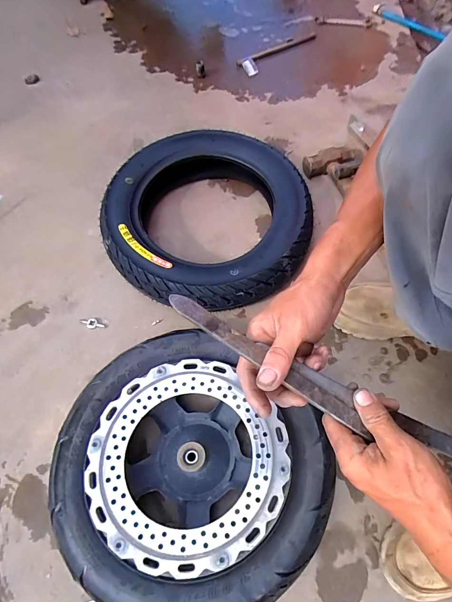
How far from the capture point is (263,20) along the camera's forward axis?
1.025 metres

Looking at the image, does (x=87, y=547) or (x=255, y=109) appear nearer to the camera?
(x=87, y=547)

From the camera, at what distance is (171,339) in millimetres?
533

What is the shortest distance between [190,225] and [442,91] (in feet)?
1.896

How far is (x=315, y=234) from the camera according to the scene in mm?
696

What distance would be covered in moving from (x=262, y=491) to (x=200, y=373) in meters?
0.176

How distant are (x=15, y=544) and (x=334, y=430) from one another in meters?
0.497

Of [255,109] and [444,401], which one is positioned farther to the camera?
[255,109]

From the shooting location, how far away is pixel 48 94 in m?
0.998

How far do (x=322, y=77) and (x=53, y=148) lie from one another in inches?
27.12

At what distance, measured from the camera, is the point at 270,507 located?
39.5 cm

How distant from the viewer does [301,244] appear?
1.962 ft

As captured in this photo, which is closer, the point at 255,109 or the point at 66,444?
the point at 66,444

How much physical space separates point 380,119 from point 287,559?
91.6cm

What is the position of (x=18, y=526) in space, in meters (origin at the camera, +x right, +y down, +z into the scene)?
(-0.297, 0.331, 0.495)

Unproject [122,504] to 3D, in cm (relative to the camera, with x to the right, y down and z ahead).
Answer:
(-12.5, 25.5, 41.3)

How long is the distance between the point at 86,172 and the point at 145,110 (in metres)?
0.219

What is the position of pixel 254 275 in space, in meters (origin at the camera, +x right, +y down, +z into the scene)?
(0.052, -0.038, 0.569)

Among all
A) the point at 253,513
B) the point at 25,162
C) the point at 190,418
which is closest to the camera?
the point at 253,513

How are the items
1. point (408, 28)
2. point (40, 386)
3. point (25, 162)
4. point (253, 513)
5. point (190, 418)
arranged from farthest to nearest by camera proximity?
point (408, 28)
point (25, 162)
point (40, 386)
point (190, 418)
point (253, 513)

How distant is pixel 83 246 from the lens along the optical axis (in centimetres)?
73.5

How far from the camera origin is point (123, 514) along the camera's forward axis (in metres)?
0.407

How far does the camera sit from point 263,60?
0.956m
